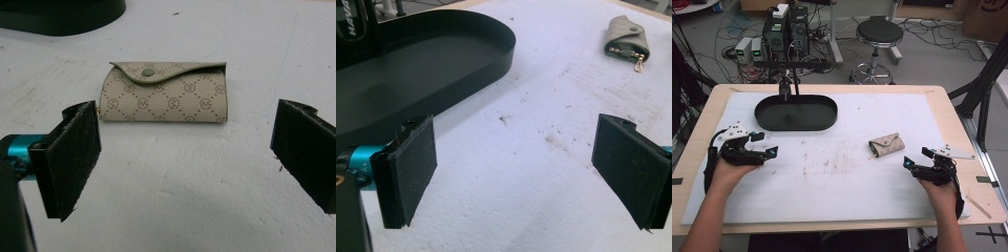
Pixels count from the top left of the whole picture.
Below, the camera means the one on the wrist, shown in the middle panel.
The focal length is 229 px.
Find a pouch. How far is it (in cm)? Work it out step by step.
Pixel: (628, 42)
Opposite edges: (606, 32), (646, 44)
Span in the image = sqrt((646 - 606)^2 + (44 - 32)^2) = 42 px
Real span: about 6.2 cm
Depth = focal length * real span / span in the image = 229 * 6.2 / 42 = 33.8 cm
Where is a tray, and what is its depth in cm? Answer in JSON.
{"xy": [377, 100], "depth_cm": 23.4}
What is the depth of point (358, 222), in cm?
5.0
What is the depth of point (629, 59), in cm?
34.7
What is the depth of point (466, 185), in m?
0.180
